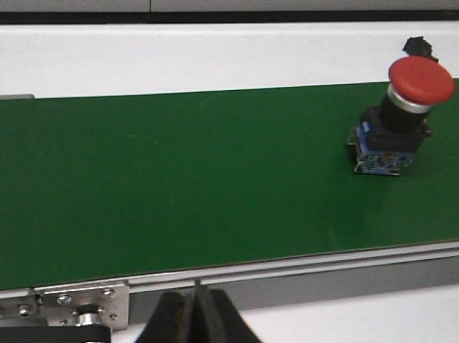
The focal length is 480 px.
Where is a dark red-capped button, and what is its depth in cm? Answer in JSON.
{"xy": [419, 78], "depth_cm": 28.1}
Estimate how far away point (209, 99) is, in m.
0.367
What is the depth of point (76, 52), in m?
0.486
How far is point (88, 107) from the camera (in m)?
0.350
